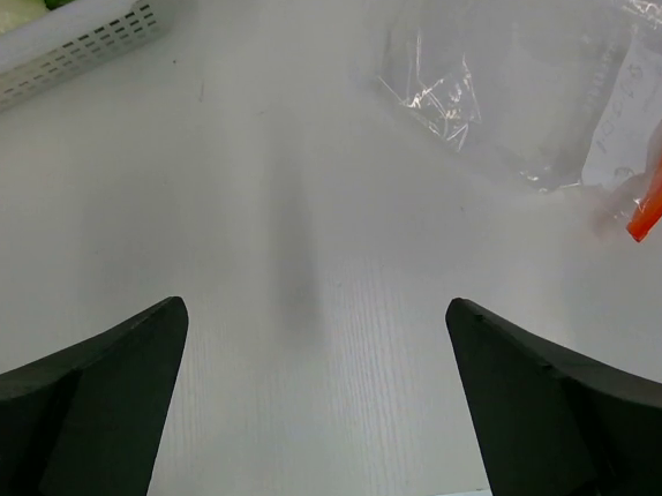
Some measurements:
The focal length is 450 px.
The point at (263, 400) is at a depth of 12.7 inches.
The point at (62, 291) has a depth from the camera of 12.4 inches.
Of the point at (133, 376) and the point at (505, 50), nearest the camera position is the point at (133, 376).
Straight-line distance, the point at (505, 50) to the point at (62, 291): 15.3 inches.
